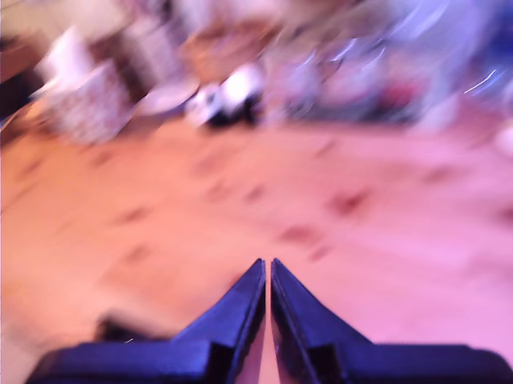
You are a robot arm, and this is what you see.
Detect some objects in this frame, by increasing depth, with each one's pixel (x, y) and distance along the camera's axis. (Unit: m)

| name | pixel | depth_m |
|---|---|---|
| clear plastic bag | [442, 37] | 0.504 |
| clear plastic container | [350, 70] | 0.542 |
| clear plastic container | [293, 79] | 0.595 |
| panda figurine | [237, 99] | 0.683 |
| black object | [248, 112] | 0.685 |
| wicker basket | [213, 54] | 0.715 |
| floral tissue box | [94, 110] | 0.721 |
| white plate | [168, 97] | 0.807 |
| black object | [15, 92] | 0.924 |

